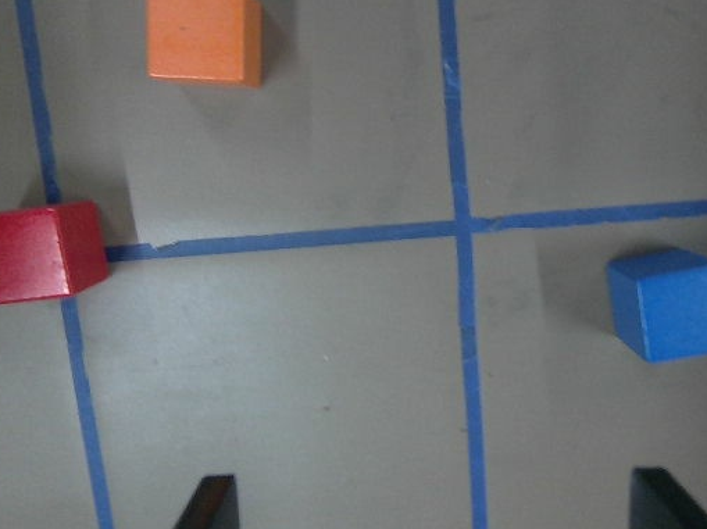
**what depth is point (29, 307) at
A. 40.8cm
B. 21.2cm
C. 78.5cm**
A

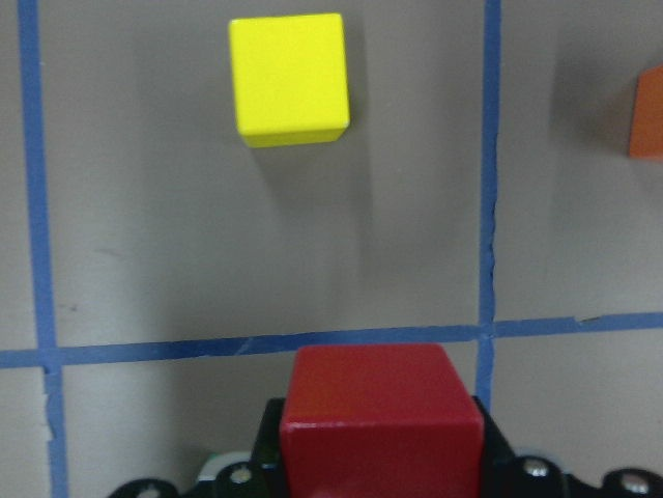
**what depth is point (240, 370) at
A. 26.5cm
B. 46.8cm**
A

